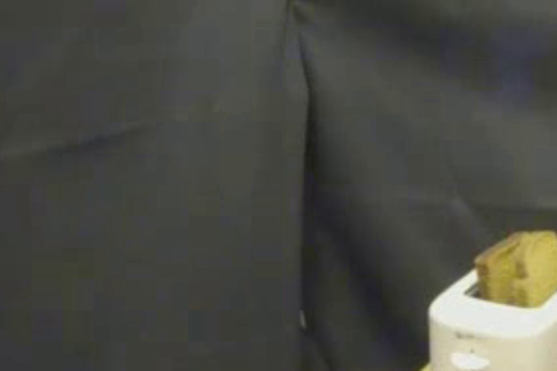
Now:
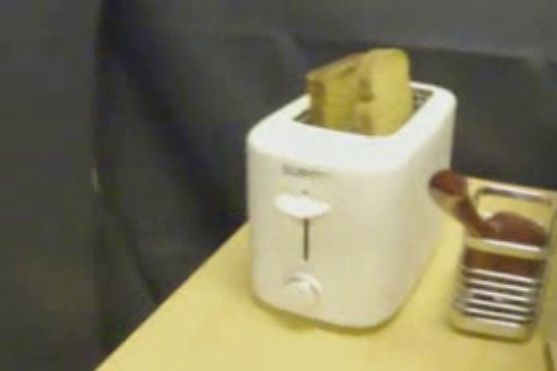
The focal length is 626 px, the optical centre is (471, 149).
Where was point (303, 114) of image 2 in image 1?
[471, 288]
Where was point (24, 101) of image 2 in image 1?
[239, 254]
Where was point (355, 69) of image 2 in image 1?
[514, 250]
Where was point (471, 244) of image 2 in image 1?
out of view
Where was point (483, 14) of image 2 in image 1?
out of view
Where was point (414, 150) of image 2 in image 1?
out of view
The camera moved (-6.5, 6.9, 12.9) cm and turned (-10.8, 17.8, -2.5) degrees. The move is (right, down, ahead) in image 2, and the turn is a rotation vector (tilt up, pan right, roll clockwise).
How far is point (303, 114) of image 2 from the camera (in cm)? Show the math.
Same point in image 1: (471, 288)
Lens distortion: too large to triangulate
Estimated depth ≈ 50.1 cm
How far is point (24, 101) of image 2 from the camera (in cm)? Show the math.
Same point in image 1: (239, 254)
Lens distortion: too large to triangulate
Estimated depth ≈ 63.2 cm
